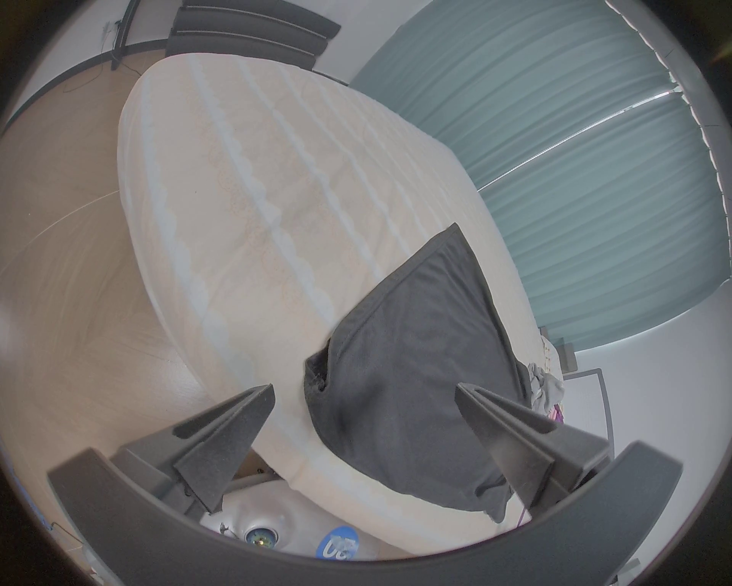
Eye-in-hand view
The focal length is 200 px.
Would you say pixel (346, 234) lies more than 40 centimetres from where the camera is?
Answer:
No.
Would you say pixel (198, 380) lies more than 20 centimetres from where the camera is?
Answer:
No.
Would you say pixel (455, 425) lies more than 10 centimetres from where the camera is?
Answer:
Yes.
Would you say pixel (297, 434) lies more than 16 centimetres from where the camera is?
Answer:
No.
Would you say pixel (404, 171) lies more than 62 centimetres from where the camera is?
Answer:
No.
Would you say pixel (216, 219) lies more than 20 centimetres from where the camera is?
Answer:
No.
